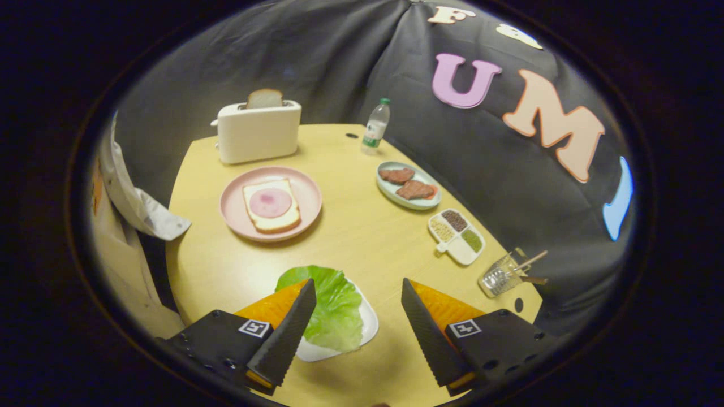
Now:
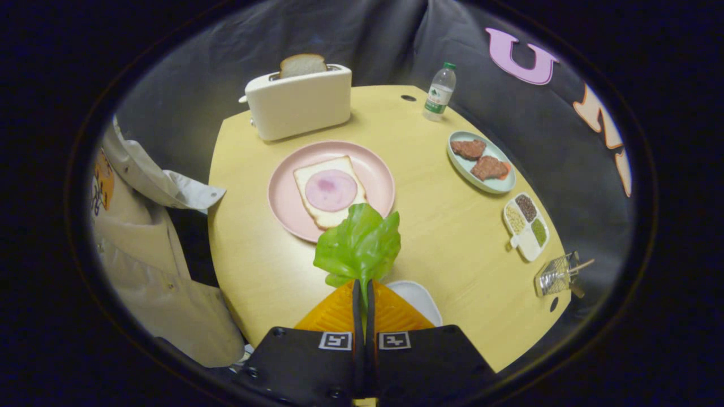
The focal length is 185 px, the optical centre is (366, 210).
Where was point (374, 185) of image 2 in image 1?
[306, 201]
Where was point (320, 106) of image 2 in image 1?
[272, 137]
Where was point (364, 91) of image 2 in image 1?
[312, 128]
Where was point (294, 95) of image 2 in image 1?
[254, 125]
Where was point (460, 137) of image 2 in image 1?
[389, 166]
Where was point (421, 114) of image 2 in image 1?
[359, 149]
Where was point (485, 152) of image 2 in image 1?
[413, 178]
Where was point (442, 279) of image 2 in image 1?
[368, 281]
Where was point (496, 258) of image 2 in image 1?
[424, 263]
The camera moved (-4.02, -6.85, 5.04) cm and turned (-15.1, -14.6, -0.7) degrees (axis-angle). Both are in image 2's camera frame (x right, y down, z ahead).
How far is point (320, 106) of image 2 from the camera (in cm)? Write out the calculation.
Same point in image 1: (272, 137)
Lens distortion: too large to triangulate
Depth ≈ 31.2 cm
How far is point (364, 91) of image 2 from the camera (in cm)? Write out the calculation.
Same point in image 1: (312, 128)
Lens distortion: too large to triangulate
Depth ≈ 52.0 cm
